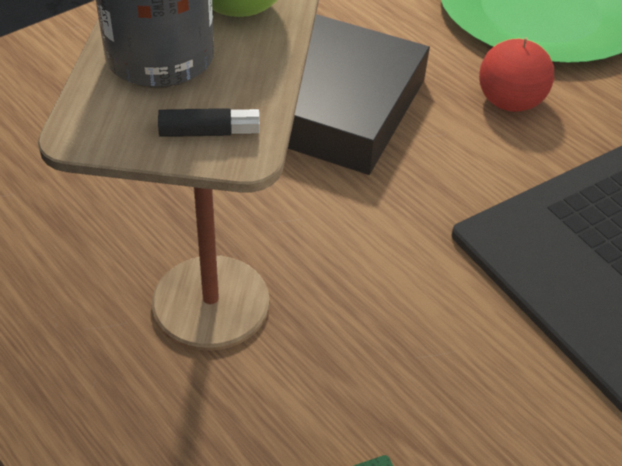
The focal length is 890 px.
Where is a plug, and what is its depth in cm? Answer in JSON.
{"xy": [207, 122], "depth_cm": 46.7}
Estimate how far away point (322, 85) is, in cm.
82.2
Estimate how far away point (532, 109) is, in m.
0.878
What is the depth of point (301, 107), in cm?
80.0
